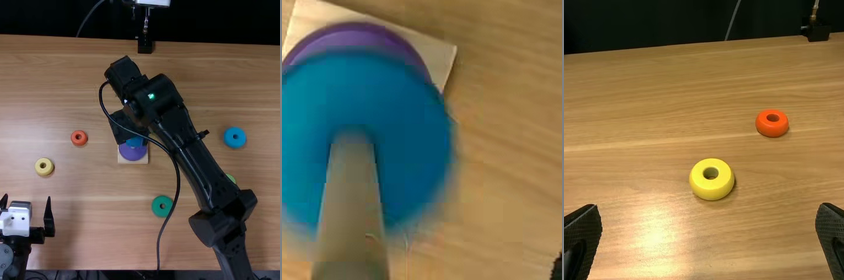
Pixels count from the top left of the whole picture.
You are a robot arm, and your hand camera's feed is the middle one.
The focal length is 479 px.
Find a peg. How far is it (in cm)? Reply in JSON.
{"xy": [351, 229], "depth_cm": 9.1}
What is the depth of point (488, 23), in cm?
25.5
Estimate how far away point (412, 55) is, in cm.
22.0
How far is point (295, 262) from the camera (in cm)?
28.3
